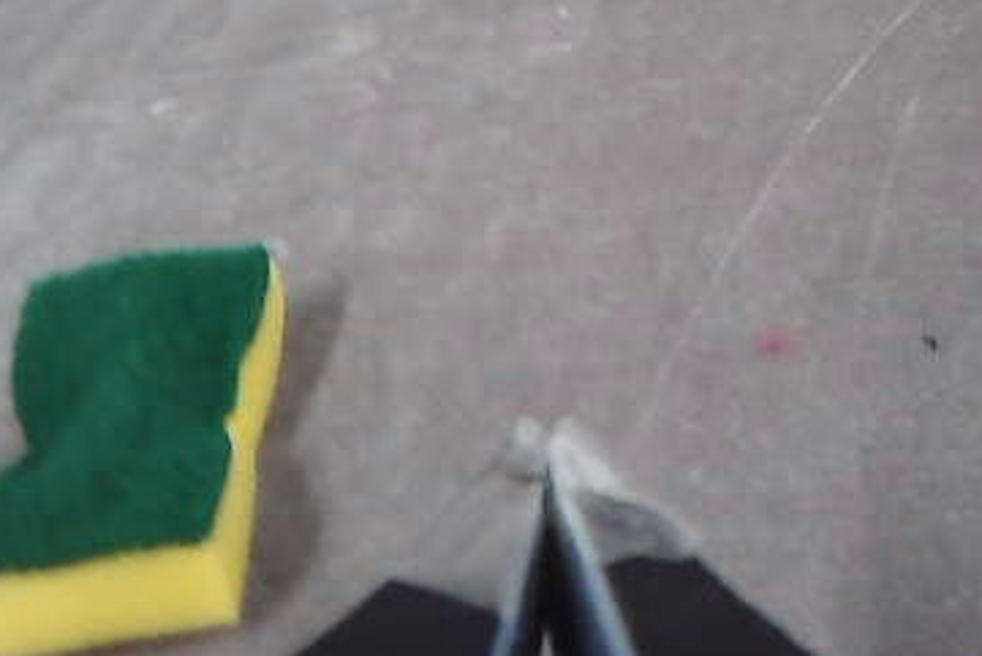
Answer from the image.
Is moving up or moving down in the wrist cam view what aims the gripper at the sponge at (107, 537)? down
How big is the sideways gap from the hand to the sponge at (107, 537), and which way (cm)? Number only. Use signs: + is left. +9.3
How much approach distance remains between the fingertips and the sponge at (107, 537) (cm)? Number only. 10.4
